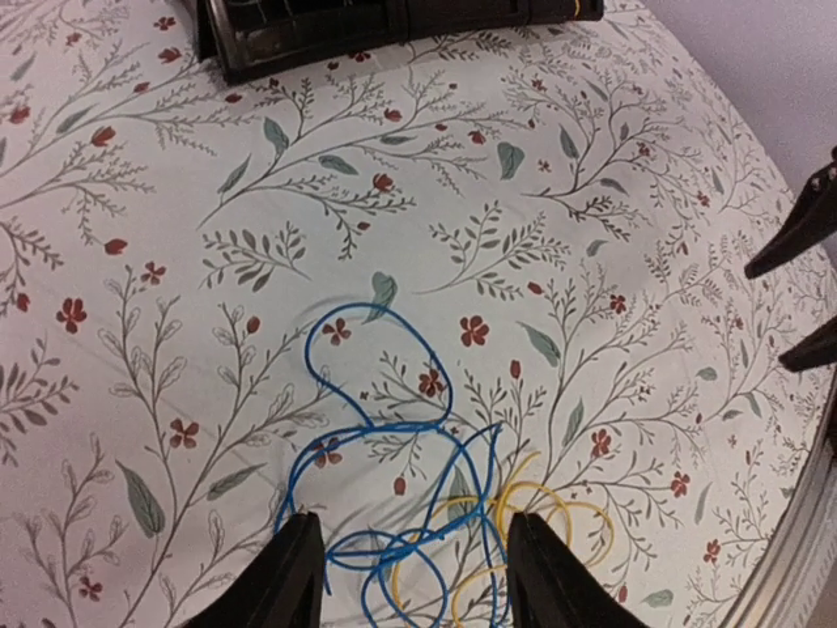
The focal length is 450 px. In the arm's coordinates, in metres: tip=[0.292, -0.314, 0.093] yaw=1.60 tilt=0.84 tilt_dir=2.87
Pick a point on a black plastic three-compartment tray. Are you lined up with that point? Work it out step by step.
Black plastic three-compartment tray: at (259, 38)
Where the gripper would land, going straight down: (346, 499)
Error right in the picture ≈ -0.068 m
Error up in the picture ≈ 0.221 m
Picture right, in the arm's axes = (cos(yaw), sin(yaw)) = (cos(1.60), sin(1.60)) = (-0.029, 1.000)
Picture up, in the arm's axes = (-sin(yaw), cos(yaw)) = (-1.000, -0.029)
Move = error right × picture right + error up × picture up = -0.068 × (-0.029, 1.000) + 0.221 × (-1.000, -0.029) = (-0.219, -0.074) m
New position = tip + move = (0.292, -0.314) + (-0.219, -0.074) = (0.073, -0.388) m
Length of the move = √((-0.219)² + (-0.074)²) = 0.231 m
Lined up (within 0.02 m)? 0.231 ≥ 0.02, so no
